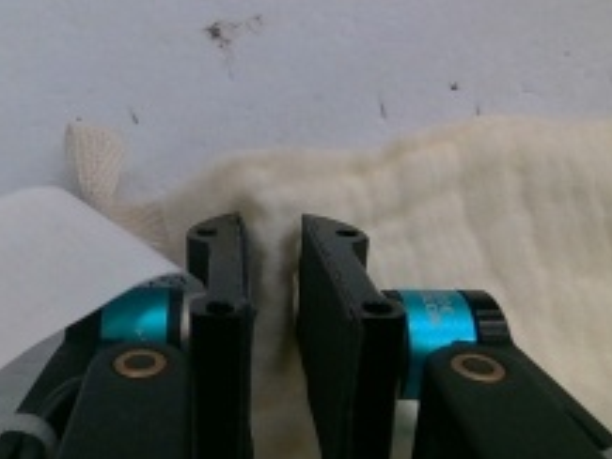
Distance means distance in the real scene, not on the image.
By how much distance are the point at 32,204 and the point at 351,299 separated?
0.185ft

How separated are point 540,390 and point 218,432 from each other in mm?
37

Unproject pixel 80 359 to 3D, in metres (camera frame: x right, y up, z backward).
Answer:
(-0.029, -0.017, -0.075)

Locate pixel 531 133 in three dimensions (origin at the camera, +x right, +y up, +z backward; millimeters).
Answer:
(40, 17, -117)

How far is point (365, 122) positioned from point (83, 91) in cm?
6.0

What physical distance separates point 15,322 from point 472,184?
0.259 feet

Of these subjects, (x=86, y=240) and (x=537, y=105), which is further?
(x=537, y=105)

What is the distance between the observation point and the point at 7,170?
115 millimetres

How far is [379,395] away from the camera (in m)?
0.078

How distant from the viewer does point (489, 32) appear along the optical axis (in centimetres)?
14.5

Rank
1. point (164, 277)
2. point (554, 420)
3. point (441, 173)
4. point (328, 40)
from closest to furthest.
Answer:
1. point (554, 420)
2. point (164, 277)
3. point (441, 173)
4. point (328, 40)

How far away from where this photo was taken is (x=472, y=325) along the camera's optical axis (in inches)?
3.25

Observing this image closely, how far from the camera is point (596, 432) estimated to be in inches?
2.70

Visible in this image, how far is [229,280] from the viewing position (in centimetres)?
8.1

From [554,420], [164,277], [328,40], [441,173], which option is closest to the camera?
[554,420]

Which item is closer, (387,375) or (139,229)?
(387,375)

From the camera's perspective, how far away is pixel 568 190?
0.113 metres

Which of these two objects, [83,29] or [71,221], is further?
[83,29]

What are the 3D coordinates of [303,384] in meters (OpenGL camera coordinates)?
(-0.001, -0.024, -0.095)

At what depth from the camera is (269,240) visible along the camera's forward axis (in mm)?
101

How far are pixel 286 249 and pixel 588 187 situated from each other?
5.3 cm

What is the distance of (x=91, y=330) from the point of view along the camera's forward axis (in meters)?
0.079

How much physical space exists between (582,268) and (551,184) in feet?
0.050
